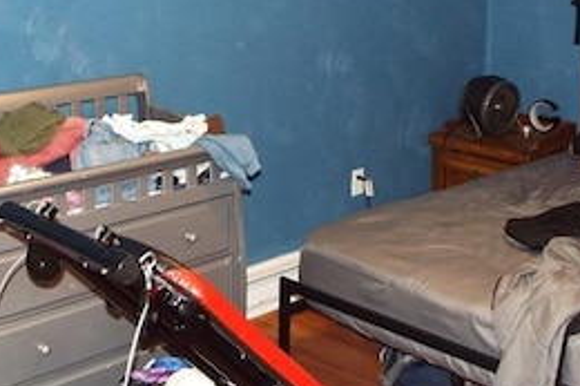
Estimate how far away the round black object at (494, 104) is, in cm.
439.8
